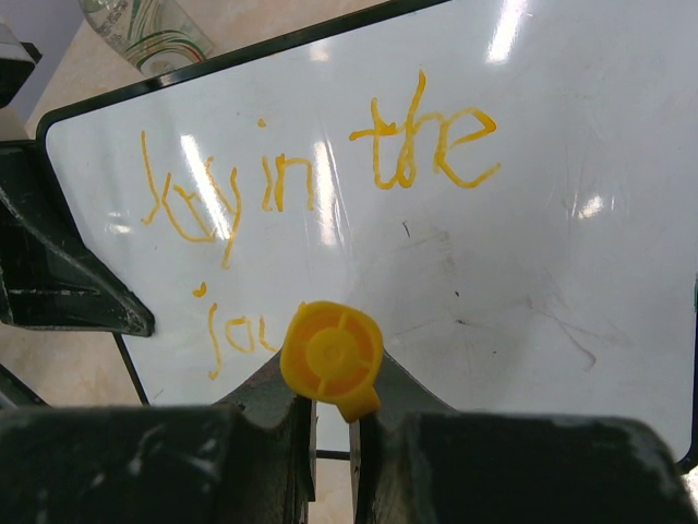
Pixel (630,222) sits 15.2 cm from the camera.
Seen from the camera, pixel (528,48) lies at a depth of 14.4 cm.
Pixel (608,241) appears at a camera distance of 15.7 cm.
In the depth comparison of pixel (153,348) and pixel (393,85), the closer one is pixel (393,85).
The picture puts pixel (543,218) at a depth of 16.1 cm.
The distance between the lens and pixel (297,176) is 18.7 cm.
